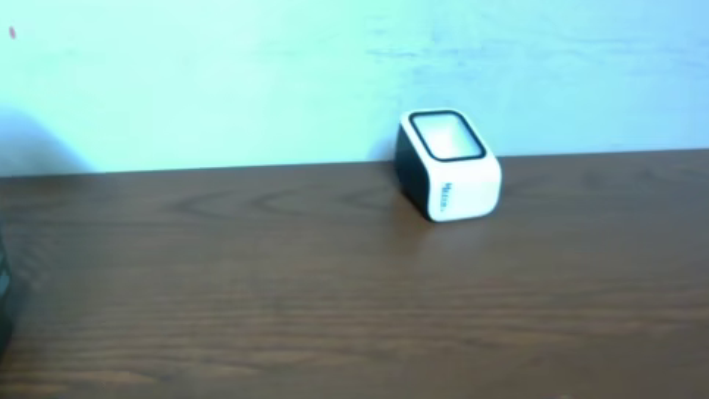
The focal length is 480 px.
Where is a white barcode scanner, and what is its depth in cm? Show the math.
Position in the image: (448, 169)
Edge pixels: (395, 165), (498, 165)
Size in pixels = 498 − 395 = 103 px
True size ≈ 11.8 cm
Distance from the camera = focal length × true size ÷ size in pixels = 480 × 11.8 ÷ 103 = 55.0 cm
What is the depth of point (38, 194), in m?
0.569
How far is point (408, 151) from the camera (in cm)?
54.2
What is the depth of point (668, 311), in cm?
42.0
